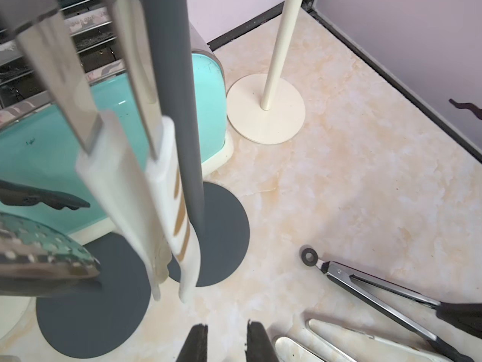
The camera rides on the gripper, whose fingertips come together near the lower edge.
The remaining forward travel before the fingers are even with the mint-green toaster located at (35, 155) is 12.1 centimetres.
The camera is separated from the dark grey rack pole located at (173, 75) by 10.4 centimetres.
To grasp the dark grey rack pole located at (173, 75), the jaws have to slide left.
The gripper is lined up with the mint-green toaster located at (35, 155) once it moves 14.2 centimetres to the left and 2.8 centimetres up.
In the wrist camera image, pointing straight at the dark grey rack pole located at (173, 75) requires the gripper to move up.
